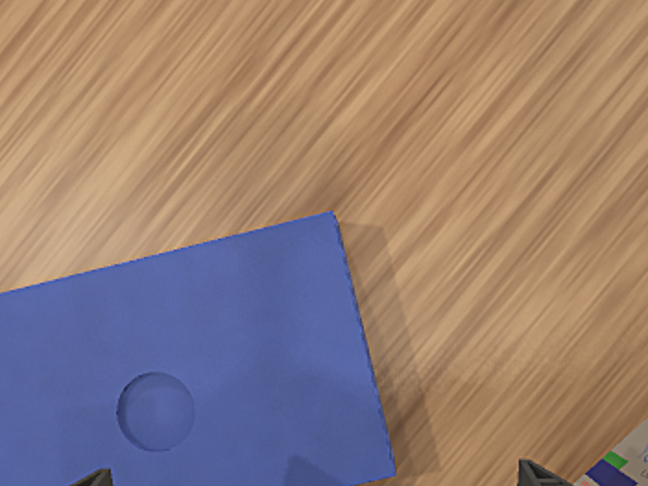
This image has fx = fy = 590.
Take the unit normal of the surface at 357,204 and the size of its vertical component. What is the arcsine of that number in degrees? 90 deg
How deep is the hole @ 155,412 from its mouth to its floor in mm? 3 mm
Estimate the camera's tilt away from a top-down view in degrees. 8 deg
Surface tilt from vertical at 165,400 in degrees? 90 deg
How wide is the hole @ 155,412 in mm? 29 mm
